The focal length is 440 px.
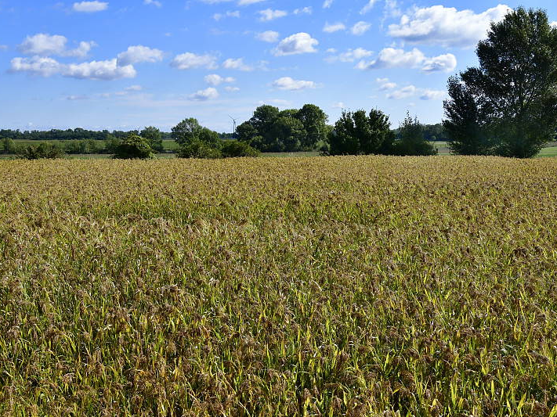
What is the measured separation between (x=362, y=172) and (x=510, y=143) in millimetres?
37985

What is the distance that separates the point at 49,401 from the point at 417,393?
1922mm

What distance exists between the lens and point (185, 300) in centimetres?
341

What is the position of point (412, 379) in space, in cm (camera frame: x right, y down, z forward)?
(72, 92, 235)

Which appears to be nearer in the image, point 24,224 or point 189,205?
point 24,224

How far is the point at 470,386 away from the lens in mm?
2389

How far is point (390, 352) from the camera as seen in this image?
107 inches

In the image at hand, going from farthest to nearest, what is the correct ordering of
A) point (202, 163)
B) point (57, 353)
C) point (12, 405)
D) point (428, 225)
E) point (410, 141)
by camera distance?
1. point (410, 141)
2. point (202, 163)
3. point (428, 225)
4. point (57, 353)
5. point (12, 405)

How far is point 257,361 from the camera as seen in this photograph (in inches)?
98.1

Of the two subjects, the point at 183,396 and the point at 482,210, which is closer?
the point at 183,396

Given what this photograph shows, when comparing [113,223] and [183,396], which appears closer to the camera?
[183,396]

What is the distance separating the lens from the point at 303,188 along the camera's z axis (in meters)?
9.44

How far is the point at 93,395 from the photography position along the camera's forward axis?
7.62 feet

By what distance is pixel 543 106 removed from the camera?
138 feet

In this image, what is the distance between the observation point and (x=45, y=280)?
153 inches

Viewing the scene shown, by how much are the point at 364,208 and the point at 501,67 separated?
44.5m

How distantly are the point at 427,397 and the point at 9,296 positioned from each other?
132 inches

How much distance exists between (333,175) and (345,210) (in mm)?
4139

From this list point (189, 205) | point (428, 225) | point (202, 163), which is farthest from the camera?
point (202, 163)

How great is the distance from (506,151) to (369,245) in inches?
1800

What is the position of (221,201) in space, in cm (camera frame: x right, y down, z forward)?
(-104, -13, 804)

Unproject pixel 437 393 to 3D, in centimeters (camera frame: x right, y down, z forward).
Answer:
(82, 95, 224)

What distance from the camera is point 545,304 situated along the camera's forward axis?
345 centimetres
